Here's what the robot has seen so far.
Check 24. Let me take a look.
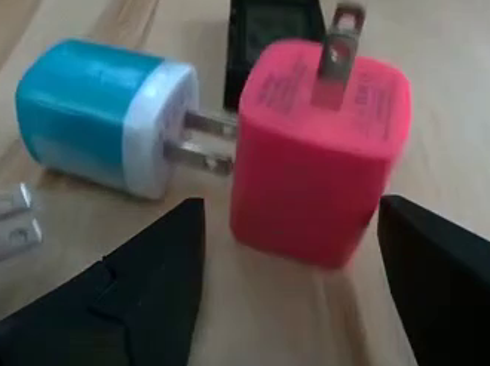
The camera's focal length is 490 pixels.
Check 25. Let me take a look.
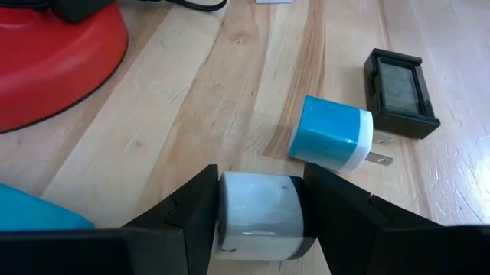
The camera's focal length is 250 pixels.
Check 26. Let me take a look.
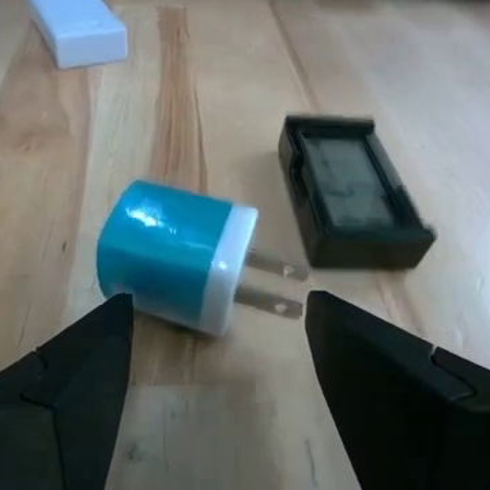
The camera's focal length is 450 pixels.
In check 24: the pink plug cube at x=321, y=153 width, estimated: 30 mm
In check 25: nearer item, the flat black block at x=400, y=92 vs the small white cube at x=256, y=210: The small white cube
